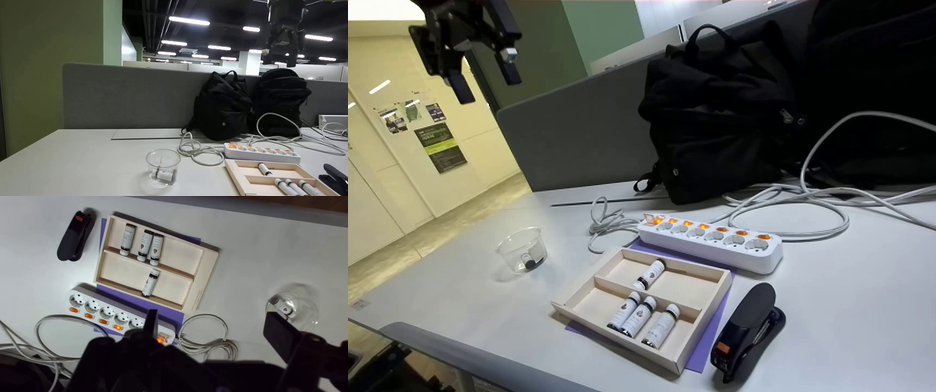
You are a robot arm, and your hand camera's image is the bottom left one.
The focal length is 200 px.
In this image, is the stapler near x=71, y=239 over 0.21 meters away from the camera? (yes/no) Yes.
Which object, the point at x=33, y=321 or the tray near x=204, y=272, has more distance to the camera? The point at x=33, y=321.
